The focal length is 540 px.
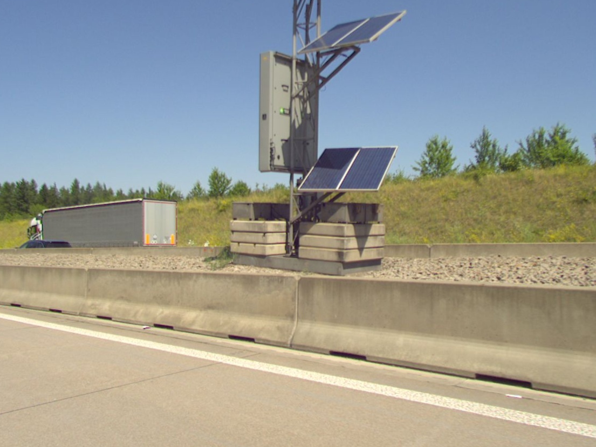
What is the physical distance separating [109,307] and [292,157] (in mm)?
4782

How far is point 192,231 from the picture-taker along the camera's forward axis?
3255cm

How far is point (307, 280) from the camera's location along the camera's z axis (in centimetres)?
767

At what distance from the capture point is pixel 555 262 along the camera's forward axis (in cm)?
795

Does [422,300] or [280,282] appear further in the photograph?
[280,282]

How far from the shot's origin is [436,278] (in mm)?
7897

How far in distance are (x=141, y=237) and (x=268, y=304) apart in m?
25.9

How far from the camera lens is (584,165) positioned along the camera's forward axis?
3431 centimetres

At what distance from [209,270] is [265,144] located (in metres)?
2.67

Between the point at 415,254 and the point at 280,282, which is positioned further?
the point at 415,254

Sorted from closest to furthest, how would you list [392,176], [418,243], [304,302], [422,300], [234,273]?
1. [422,300]
2. [304,302]
3. [234,273]
4. [418,243]
5. [392,176]

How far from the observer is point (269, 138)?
961 centimetres

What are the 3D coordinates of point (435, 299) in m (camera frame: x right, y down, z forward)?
(1.62, 0.87, 6.37)

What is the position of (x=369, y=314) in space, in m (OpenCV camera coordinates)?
(0.91, 1.13, 6.92)

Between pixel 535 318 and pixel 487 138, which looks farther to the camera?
pixel 487 138

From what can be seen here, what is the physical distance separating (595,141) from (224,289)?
3420cm

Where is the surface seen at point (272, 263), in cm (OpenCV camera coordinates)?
(-46, 70, 963)

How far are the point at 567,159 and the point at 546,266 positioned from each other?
30.9 m

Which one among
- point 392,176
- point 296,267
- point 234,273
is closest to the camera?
point 234,273

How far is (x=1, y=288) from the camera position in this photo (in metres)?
14.0

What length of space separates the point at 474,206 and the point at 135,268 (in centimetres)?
2588

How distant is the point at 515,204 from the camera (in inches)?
1268

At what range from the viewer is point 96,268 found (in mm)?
13353
